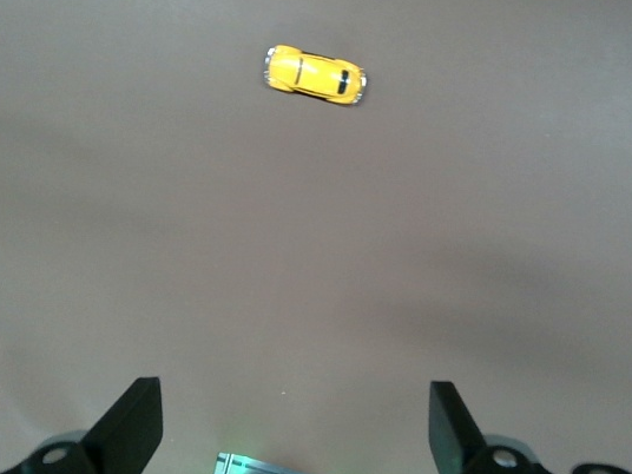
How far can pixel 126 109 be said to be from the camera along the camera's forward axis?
1.815 ft

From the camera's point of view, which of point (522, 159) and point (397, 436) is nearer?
point (522, 159)

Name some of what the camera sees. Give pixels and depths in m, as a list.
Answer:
- small yellow car [316,74]: 0.492 m

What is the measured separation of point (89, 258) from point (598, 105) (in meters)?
0.659

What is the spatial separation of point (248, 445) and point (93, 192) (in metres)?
0.420

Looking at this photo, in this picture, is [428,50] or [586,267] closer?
[428,50]

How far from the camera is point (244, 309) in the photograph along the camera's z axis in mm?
618

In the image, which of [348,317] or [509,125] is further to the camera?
[348,317]

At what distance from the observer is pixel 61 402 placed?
2.275 feet

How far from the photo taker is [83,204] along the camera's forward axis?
595mm

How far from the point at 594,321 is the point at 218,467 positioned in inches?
22.57

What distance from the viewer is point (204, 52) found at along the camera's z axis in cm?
52.5

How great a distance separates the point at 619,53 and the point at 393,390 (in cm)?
49.6

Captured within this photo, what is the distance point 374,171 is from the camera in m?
0.547

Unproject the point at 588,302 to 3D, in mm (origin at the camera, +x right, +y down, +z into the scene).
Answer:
(347, 83, 568)

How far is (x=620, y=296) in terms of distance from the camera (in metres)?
0.562

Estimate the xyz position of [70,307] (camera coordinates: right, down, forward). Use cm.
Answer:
(-34.1, 9.7, 64.3)

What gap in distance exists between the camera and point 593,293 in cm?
56.4
